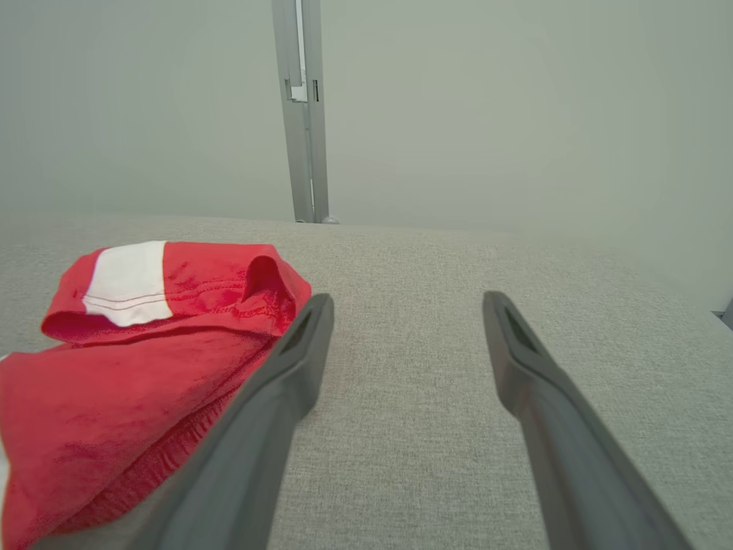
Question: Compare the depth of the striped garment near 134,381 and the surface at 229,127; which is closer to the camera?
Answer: striped garment near 134,381

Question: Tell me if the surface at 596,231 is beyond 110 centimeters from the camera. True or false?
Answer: false

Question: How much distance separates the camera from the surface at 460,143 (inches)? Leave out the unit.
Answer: 27.4

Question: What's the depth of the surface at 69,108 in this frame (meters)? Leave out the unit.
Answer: 0.739

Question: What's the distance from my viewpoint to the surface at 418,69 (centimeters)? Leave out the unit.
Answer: 64.1

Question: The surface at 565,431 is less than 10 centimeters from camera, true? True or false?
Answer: true

